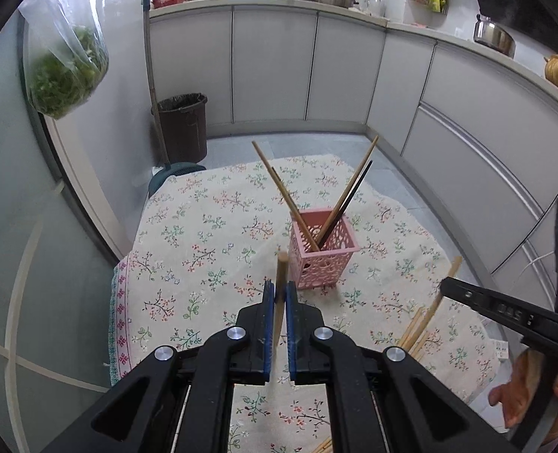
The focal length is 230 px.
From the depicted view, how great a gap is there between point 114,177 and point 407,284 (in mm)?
821

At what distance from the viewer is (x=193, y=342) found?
0.278 m

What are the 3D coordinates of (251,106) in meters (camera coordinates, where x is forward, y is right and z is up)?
(1.103, -0.147, 0.633)

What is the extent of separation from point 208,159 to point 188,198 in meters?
0.681

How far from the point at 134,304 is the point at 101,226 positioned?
0.162 m

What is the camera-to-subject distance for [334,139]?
4.179 ft

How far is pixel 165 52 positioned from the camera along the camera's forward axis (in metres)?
0.756

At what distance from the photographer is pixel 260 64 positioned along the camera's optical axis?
93.3 cm

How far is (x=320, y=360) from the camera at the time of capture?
6.5cm

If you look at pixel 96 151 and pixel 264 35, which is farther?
pixel 264 35

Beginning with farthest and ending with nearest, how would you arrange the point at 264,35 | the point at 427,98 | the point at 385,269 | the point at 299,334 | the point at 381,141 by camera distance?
the point at 381,141, the point at 264,35, the point at 427,98, the point at 385,269, the point at 299,334

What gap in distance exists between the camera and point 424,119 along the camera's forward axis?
817mm

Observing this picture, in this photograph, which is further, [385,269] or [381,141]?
[381,141]

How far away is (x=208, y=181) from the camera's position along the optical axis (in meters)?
0.500

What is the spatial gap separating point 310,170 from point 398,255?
283 mm

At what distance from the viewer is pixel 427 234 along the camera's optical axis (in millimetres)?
436

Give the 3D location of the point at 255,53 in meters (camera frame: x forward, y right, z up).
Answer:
(0.881, -0.117, 0.833)

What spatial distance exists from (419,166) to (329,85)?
25.12 inches

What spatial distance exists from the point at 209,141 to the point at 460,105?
1.227m

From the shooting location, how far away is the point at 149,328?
28.2 centimetres

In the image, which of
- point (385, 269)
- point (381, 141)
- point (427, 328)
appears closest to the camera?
point (427, 328)

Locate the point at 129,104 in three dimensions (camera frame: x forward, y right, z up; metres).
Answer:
(0.651, -0.566, 0.465)

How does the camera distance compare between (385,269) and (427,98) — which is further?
(427,98)
